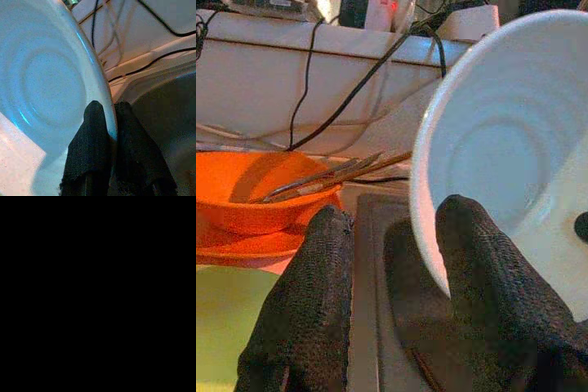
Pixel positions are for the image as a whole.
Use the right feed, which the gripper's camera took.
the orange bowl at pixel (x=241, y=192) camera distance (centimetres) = 39.6
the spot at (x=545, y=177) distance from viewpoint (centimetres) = 19.3
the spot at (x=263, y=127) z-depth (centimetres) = 50.6
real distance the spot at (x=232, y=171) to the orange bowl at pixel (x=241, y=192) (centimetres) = 3.0
